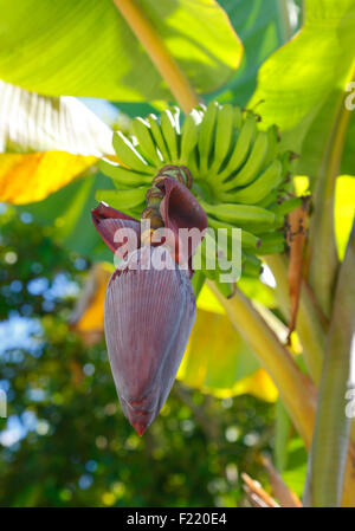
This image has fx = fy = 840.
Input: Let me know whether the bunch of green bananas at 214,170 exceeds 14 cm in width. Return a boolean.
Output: true
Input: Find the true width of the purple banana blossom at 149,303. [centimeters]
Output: It measures about 10 cm.
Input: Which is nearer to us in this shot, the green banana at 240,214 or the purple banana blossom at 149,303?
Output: The purple banana blossom is closer to the camera.
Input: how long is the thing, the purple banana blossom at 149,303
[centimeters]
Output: close to 29 cm
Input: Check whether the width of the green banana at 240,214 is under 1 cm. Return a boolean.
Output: false
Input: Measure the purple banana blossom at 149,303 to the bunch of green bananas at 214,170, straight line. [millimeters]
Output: Approximately 394 mm.
